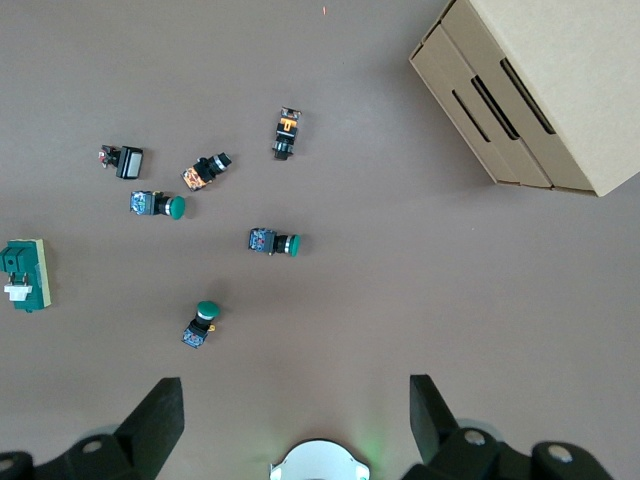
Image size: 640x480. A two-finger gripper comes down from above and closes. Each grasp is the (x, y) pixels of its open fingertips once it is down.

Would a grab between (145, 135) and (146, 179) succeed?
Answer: No

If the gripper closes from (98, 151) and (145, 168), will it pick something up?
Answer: Yes

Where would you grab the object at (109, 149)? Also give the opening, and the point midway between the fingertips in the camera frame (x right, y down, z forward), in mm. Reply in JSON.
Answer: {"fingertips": [[119, 185], [125, 135]], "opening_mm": 82, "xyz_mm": [-323, -131, 621]}

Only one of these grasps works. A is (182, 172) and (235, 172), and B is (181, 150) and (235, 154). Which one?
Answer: A

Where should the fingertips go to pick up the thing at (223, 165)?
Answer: [[198, 155], [220, 183]]

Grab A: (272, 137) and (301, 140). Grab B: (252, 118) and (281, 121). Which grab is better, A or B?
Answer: A

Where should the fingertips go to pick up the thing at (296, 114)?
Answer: [[272, 131], [302, 138]]

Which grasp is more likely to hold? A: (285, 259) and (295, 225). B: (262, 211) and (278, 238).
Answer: A

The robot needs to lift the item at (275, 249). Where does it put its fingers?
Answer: [[272, 256], [278, 224]]

